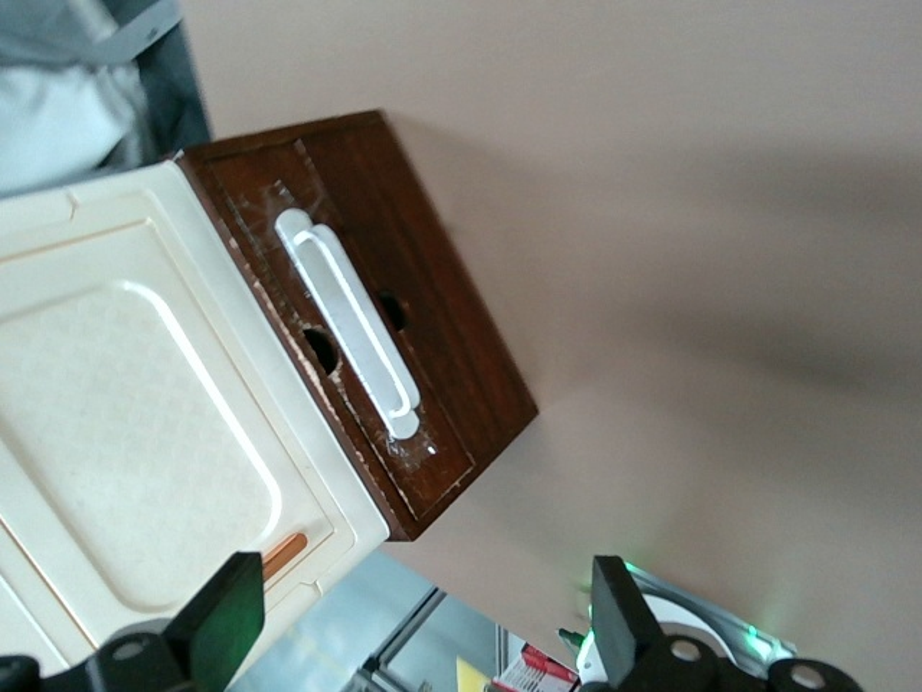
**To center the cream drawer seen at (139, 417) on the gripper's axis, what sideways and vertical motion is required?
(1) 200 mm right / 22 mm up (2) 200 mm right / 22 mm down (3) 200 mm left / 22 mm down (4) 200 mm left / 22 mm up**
3

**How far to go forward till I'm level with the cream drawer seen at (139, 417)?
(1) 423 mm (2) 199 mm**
2

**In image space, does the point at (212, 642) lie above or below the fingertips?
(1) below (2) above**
1

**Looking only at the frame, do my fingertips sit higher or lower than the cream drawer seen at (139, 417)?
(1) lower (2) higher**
1

